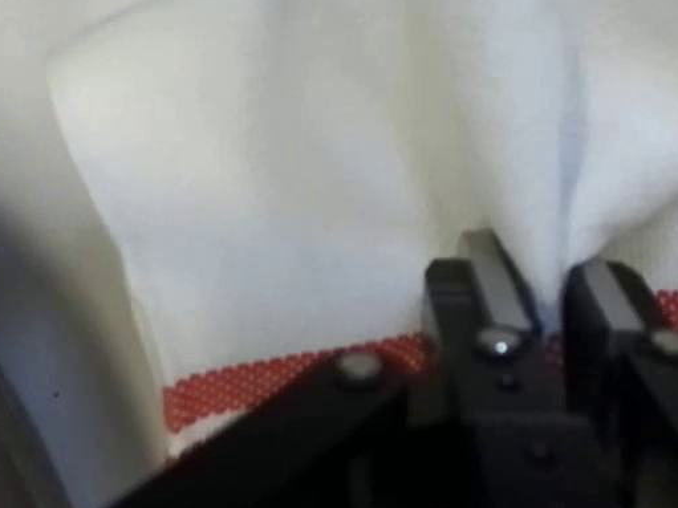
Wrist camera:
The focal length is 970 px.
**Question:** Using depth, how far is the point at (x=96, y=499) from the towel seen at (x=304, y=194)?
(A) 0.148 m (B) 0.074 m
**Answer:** (A)

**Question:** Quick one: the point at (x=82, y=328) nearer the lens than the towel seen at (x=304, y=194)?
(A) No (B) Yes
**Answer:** (A)

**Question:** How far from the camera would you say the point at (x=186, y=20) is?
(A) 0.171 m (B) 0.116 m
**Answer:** (A)

